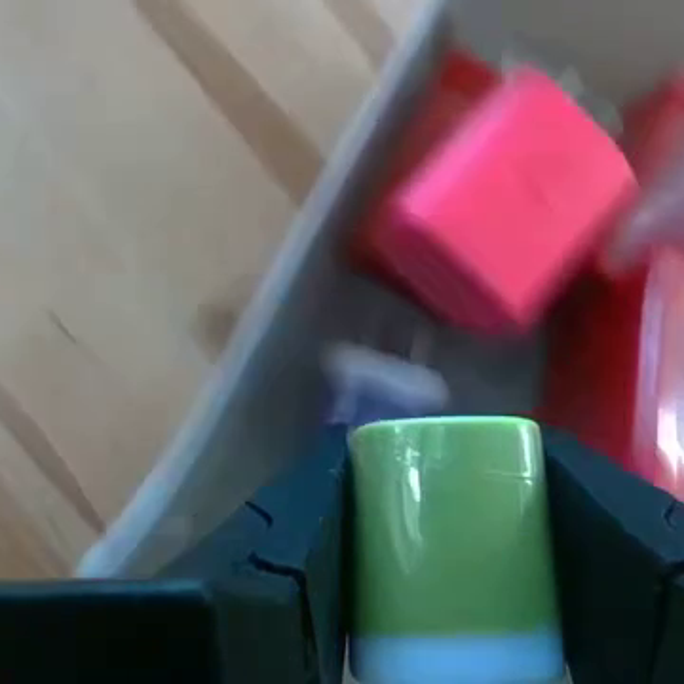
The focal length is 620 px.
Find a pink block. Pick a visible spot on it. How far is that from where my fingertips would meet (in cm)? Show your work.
Where the fingertips would meet: at (453, 447), depth ≈ 10.9 cm
Pink block: at (512, 196), depth ≈ 11.2 cm
Ahead = object depth − fingertip depth = 11.2 − 10.9 = 0.3 cm
Right of the fingertips ≈ 1.1 cm
Down from the fingertips ≈ -4.5 cm
Total distance = √(ahead² + right² + down²) = √(0.3² + 1.1² + (-4.5)²) = 4.6 cm
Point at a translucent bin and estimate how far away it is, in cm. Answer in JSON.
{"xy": [249, 401], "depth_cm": 15.7}
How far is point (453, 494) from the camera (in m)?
0.080
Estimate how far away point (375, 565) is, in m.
0.079
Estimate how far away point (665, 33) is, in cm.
15.1
